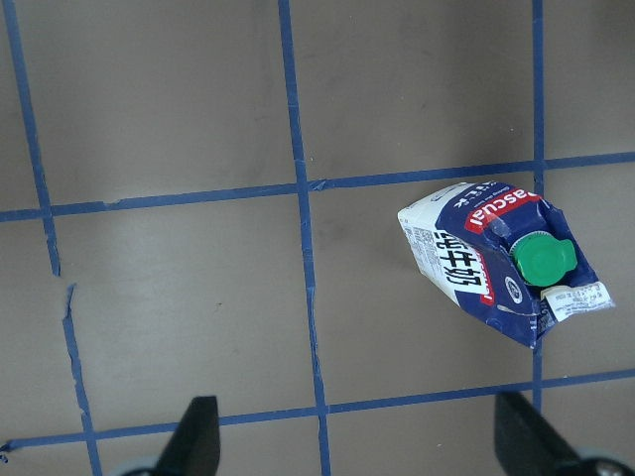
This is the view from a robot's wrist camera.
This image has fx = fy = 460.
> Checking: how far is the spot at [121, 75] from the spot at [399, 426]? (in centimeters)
Roughly 45.2cm.
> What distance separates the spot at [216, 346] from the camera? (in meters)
0.471m, roughly.
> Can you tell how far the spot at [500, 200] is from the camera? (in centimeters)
It's about 29.8cm away.
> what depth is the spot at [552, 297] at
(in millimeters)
It's about 281mm away.
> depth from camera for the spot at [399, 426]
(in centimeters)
Close to 50.1cm.
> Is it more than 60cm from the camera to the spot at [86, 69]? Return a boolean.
False
